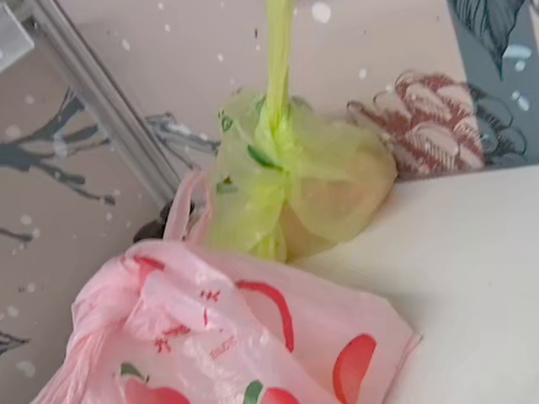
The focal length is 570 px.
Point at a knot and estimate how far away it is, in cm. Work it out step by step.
Location: (130, 282)
Endpoints: (127, 254), (141, 337)
Apparent size = √((141 − 127)² + (337 − 254)²) = 84 px
Real size ≈ 5.8 cm
Distance from the camera = focal length × real size / apparent size = 570 × 5.8 / 84 = 39.4 cm
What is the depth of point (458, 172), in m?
0.734
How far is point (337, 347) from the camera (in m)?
0.480
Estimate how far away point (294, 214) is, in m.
0.605
